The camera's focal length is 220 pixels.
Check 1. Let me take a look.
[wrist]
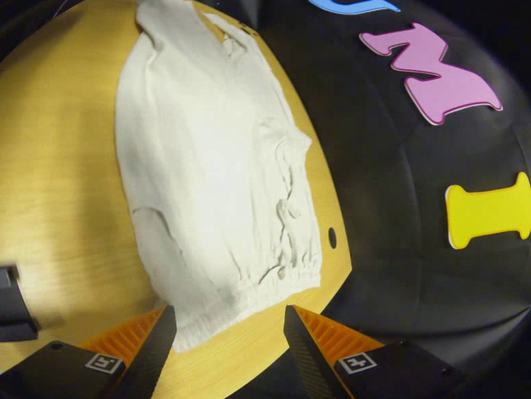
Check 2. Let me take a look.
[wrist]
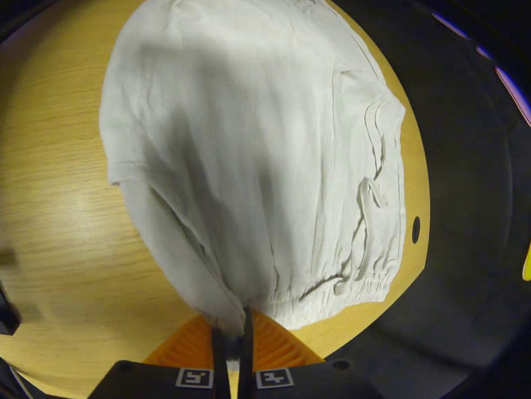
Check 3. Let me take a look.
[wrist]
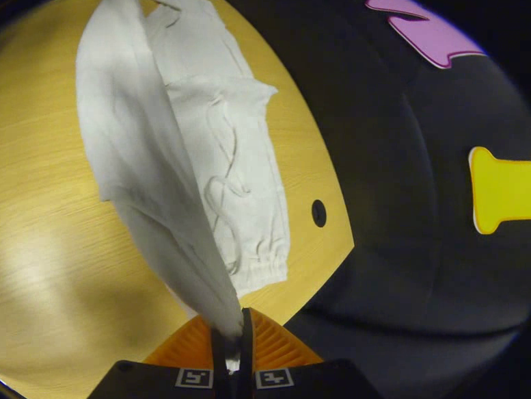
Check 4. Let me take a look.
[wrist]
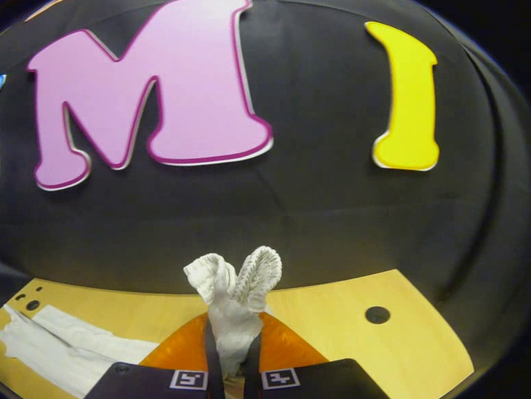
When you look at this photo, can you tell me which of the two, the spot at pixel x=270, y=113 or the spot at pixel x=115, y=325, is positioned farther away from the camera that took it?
The spot at pixel x=115, y=325.
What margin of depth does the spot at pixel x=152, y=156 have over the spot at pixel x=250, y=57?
0.036 metres.
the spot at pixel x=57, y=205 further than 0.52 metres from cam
No.
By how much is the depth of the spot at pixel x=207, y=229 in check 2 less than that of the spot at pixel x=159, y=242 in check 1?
0.034 metres.
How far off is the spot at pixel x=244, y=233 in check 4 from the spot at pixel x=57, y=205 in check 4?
0.332 metres.
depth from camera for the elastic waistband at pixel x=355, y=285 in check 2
0.206 metres.
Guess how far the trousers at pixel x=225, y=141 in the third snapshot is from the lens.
0.271 metres.
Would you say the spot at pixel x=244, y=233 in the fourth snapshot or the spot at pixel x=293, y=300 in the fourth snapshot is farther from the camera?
The spot at pixel x=293, y=300 in the fourth snapshot.
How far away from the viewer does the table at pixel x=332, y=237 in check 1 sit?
0.478 metres.
